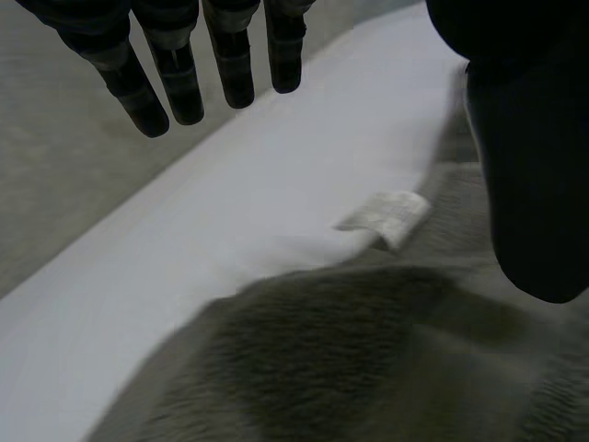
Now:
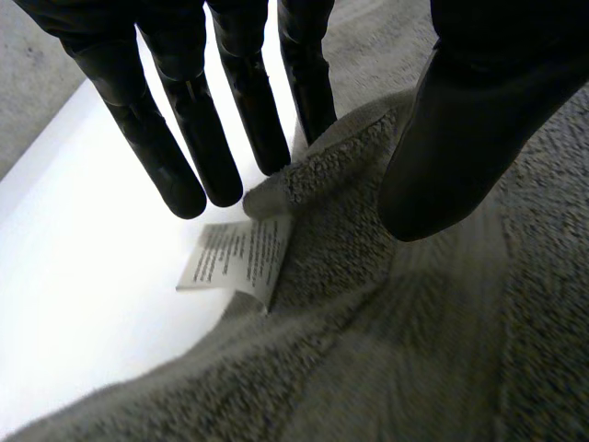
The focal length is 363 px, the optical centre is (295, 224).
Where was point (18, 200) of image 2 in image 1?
[170, 194]
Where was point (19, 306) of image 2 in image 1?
[168, 266]
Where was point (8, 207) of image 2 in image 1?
[160, 198]
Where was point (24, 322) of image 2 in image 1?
[171, 277]
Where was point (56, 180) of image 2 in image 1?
[205, 185]
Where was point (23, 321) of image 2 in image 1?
[171, 276]
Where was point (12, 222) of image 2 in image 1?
[164, 208]
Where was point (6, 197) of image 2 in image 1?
[159, 191]
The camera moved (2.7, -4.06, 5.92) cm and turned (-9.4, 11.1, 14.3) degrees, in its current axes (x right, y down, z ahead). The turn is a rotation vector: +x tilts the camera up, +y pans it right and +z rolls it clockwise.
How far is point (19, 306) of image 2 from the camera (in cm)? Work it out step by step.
Same point in image 1: (168, 266)
Lens distortion: small
Without the rotation = (168, 266) rotated by (9.4, -11.1, -14.3) degrees = (94, 249)
Disparity in x = 94 − 19 = 75 px
Pixels from centre = 94 − 295 = -201 px
Depth = (focal length × move right − pixels from centre × move ahead) ÷ disparity = (363 × 2.7 − (-201) × 5.92) ÷ 75 = (980.1 − (-1189.92)) ÷ 75 = 2170.02 ÷ 75 = 28.9 cm
